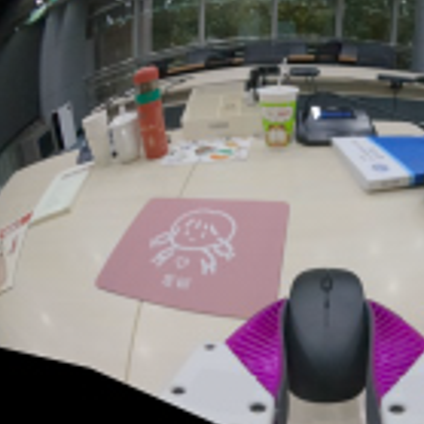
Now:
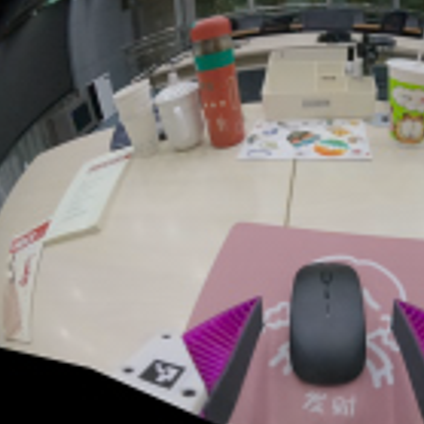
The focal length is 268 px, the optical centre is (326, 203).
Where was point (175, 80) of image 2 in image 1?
[123, 112]
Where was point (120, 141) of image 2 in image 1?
[84, 158]
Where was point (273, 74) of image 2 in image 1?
[192, 105]
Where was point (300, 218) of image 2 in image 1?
[188, 193]
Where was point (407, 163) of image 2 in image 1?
[272, 160]
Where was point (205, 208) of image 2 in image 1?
[135, 193]
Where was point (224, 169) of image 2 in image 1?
[150, 171]
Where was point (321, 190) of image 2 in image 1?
[206, 179]
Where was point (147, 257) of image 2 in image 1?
[99, 220]
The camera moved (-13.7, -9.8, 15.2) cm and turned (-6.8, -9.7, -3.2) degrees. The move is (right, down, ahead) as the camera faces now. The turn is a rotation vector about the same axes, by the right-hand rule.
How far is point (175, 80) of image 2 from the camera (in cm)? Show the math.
Match in image 1: (123, 112)
Lens distortion: too large to triangulate
Estimated depth ≈ 37.6 cm
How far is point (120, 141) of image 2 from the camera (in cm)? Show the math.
Match in image 1: (84, 158)
Lens distortion: too large to triangulate
Estimated depth ≈ 46.3 cm
